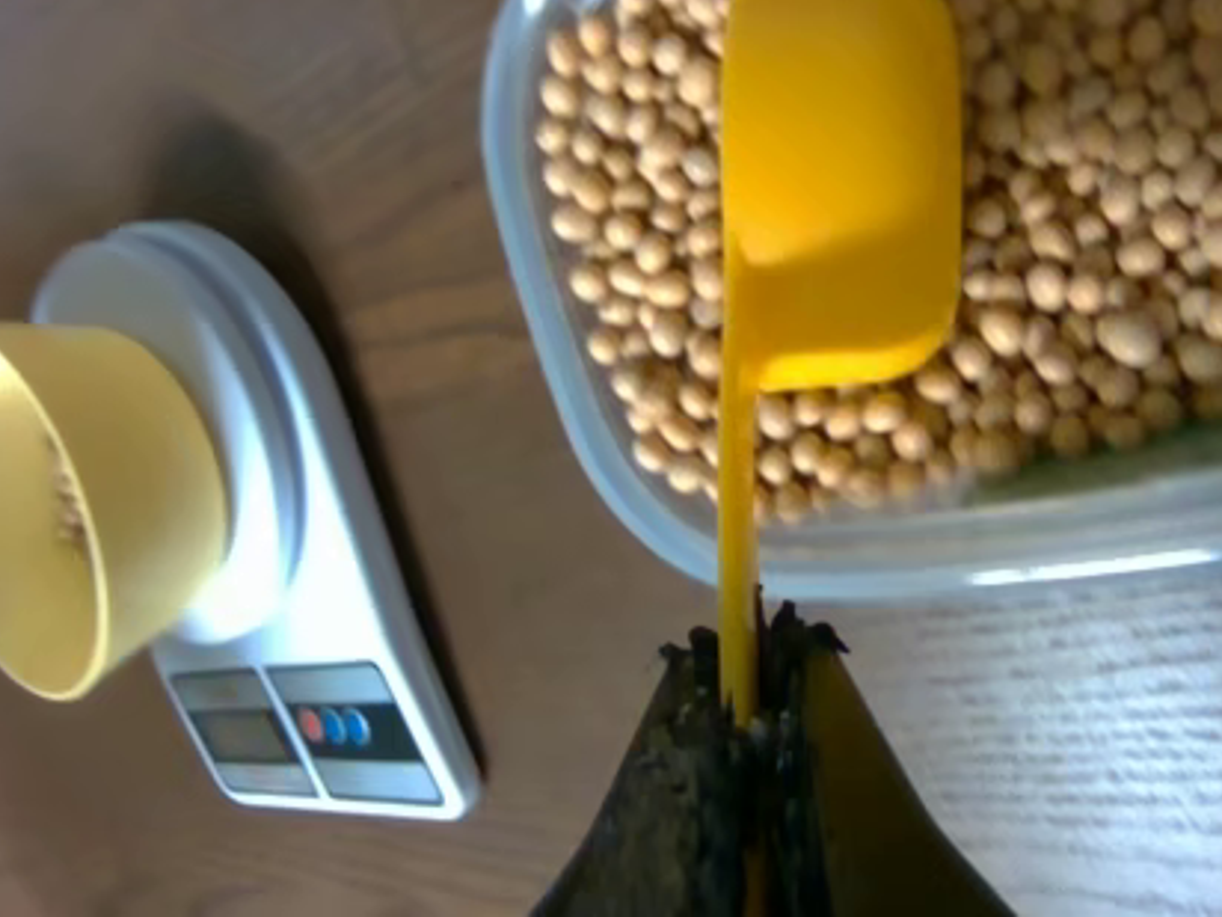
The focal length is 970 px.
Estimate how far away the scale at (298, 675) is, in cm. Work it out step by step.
True size ≈ 21.6 cm
Edge pixels: (135, 226), (350, 811)
Size in the image = √((350 - 135)² + (811 - 226)²) = 623 px
Depth = focal length · true size / size in the image = 970 · 21.6 / 623 = 33.6 cm
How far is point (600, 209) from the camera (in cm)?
16.4
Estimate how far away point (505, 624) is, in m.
0.303
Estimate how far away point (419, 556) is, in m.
0.317
